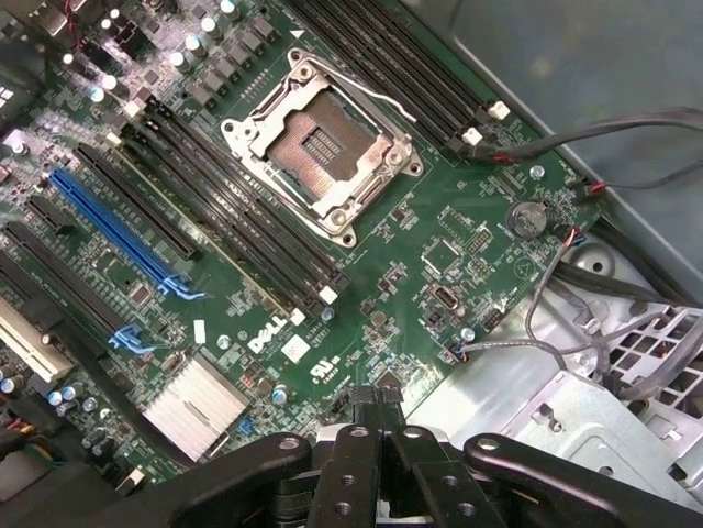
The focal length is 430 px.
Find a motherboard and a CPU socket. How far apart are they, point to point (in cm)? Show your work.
Motherboard: at (253, 231), depth ≈ 24.8 cm
CPU socket: at (319, 143), depth ≈ 24.7 cm
Offset across the image ≈ 6.3 cm
Depth offset = 24.8 − 24.7 = 0.1 cm
Straight-line distance = √(offset across the image² + depth offset²) = √(6.3² + 0.1²) = 6.3 cm
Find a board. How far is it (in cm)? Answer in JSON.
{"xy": [435, 231], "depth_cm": 24.9}
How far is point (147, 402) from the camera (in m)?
0.253
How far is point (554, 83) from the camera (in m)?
0.208
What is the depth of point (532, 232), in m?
0.242
